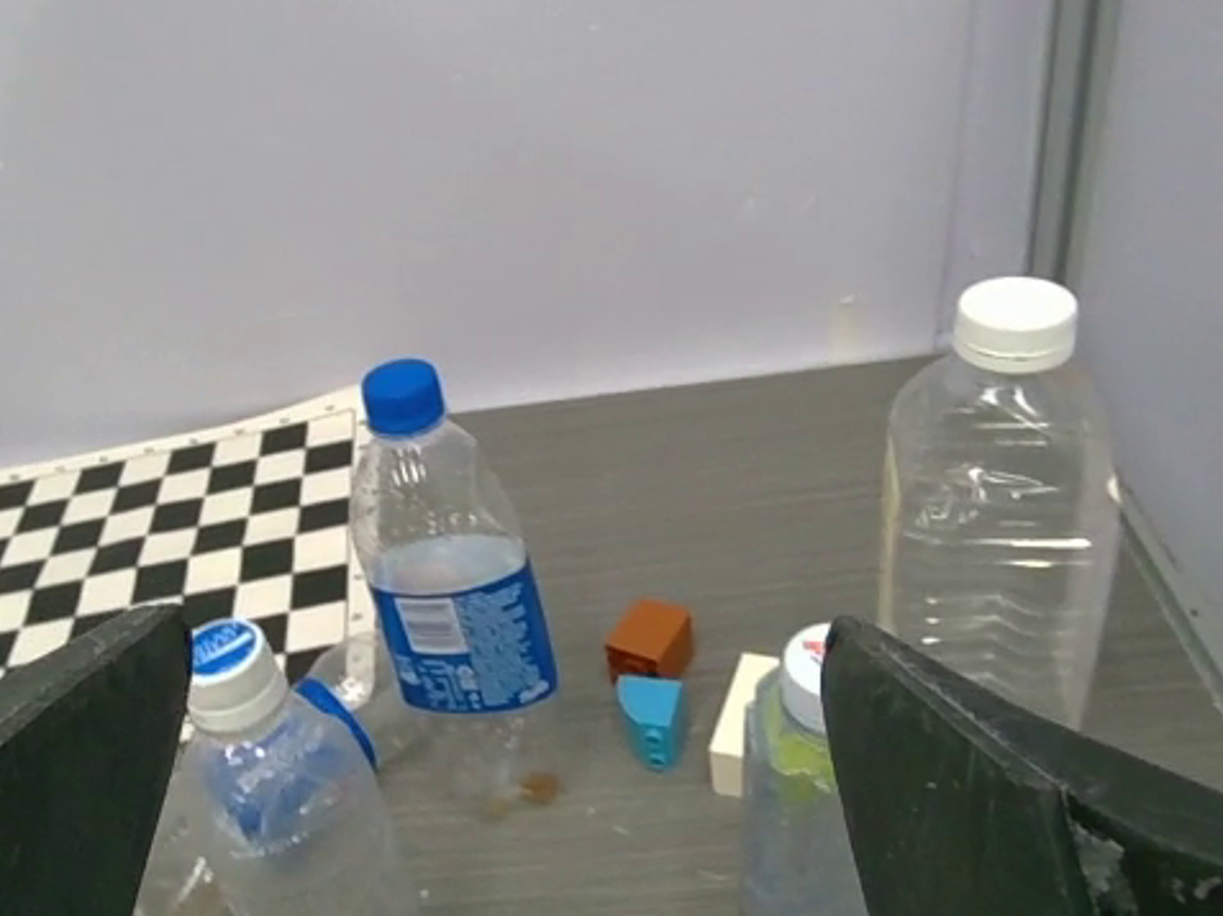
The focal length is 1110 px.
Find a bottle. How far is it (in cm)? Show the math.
Pixel: (998, 475)
Opposite edges: (883, 495), (1118, 505)
Size in the image = √((1118 - 883)² + (505 - 495)²) = 235 px
Physical size ≈ 8.3 cm
Distance from the camera = focal length · physical size / size in the image = 1110 · 8.3 / 235 = 39.2 cm
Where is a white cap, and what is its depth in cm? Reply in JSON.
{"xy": [1014, 334], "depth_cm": 37.9}
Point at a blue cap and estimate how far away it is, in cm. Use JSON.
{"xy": [403, 393], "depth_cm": 40.9}
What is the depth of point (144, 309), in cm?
83.2
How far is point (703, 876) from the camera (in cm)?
49.2
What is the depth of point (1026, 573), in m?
0.408
